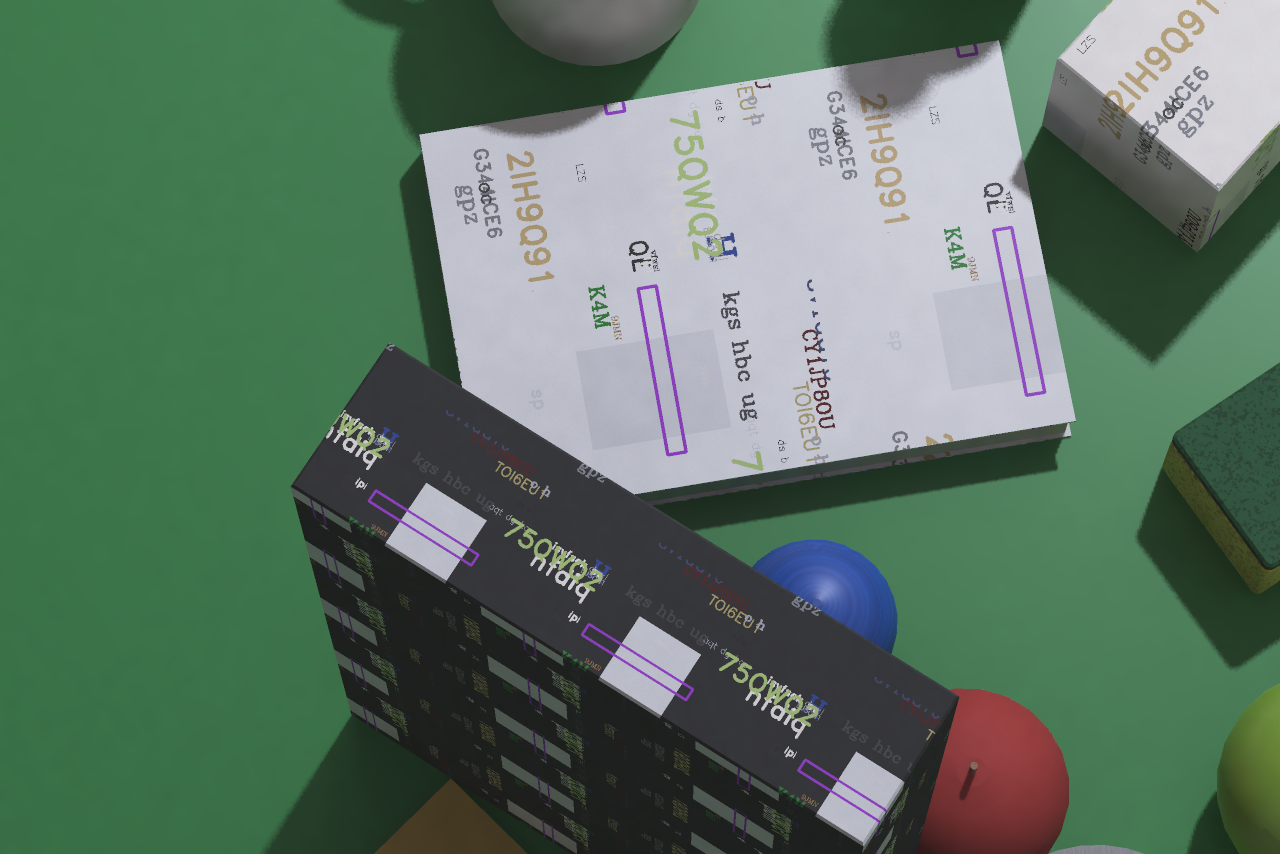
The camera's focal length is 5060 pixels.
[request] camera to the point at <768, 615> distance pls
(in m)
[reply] about 1.44 m
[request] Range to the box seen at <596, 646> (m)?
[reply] about 1.43 m
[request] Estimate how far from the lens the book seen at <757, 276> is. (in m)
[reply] about 1.76 m
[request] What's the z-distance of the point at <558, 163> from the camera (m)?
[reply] about 1.78 m
